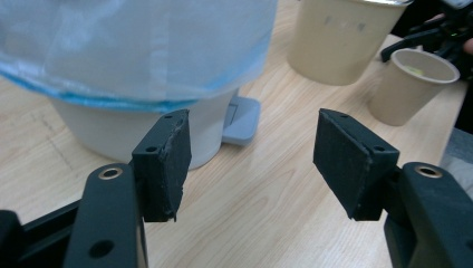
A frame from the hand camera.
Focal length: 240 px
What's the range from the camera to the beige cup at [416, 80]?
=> Estimated at 280 mm.
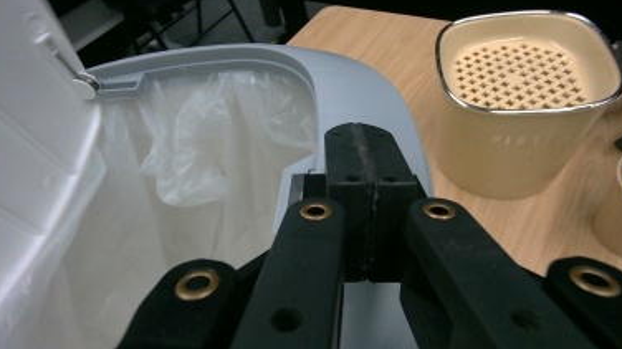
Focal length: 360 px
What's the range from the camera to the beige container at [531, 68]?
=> Estimated at 340 mm.
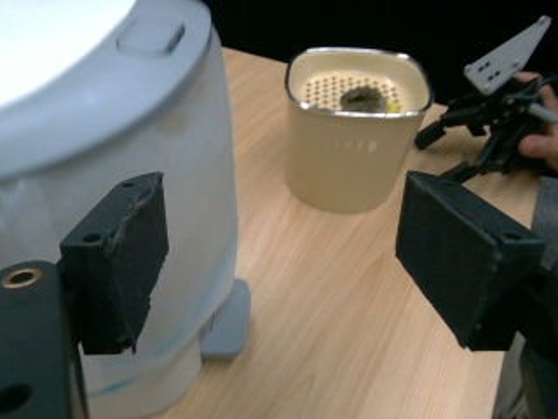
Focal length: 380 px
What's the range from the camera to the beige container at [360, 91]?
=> Estimated at 394 mm.
